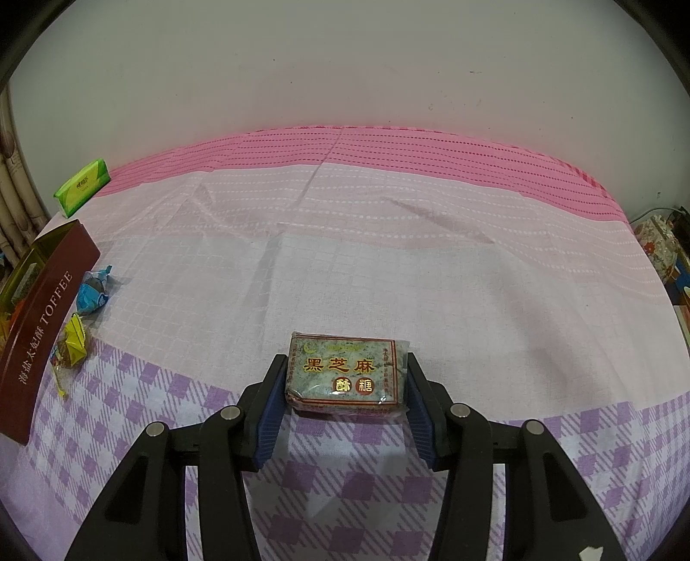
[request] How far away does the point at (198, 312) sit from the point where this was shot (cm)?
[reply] approximately 14.9 cm
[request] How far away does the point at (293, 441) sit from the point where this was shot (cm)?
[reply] approximately 10.1 cm
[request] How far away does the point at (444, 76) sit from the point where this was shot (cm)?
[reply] approximately 26.5 cm
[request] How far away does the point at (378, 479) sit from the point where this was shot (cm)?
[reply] approximately 9.1 cm
